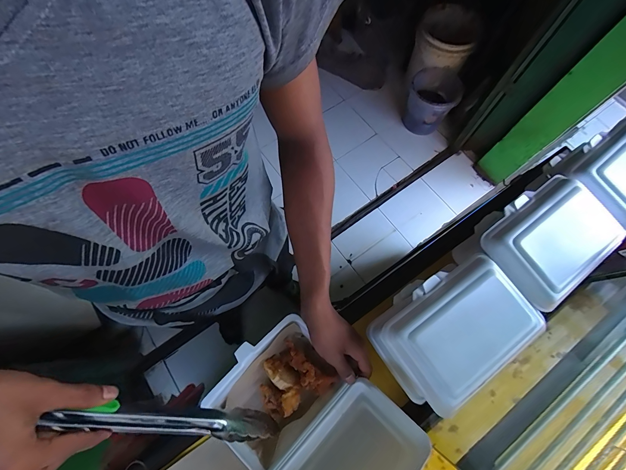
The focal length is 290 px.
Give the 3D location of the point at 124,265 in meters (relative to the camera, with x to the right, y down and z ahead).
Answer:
(-0.161, 0.026, 0.249)

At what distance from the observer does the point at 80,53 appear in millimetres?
130

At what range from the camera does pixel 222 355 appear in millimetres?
1213

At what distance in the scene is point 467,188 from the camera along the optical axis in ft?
4.872

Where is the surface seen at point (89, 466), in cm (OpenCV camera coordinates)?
(-44.2, 45.8, 57.8)

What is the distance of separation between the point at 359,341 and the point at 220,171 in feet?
0.987

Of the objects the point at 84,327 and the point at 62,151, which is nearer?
the point at 62,151

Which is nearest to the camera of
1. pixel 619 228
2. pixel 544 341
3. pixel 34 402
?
pixel 34 402

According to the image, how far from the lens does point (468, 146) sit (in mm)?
1536

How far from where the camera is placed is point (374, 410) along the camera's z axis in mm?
395

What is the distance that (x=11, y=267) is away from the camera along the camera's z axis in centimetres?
20.0

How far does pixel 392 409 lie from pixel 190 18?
0.434 m

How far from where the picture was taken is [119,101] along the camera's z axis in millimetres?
151

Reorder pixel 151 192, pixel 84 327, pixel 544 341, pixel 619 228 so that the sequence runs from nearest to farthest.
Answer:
pixel 151 192 → pixel 619 228 → pixel 544 341 → pixel 84 327

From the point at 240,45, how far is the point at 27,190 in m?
0.145

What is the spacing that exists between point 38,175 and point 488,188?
169.8cm

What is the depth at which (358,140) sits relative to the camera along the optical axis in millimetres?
1589

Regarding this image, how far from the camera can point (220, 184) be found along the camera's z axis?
253 mm

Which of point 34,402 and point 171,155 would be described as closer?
point 171,155

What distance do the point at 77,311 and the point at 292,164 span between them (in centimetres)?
106.3

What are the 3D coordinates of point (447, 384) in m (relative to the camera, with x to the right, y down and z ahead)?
(0.155, 0.172, 0.337)

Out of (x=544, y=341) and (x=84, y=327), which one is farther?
(x=84, y=327)

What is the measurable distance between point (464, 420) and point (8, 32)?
1.861 feet
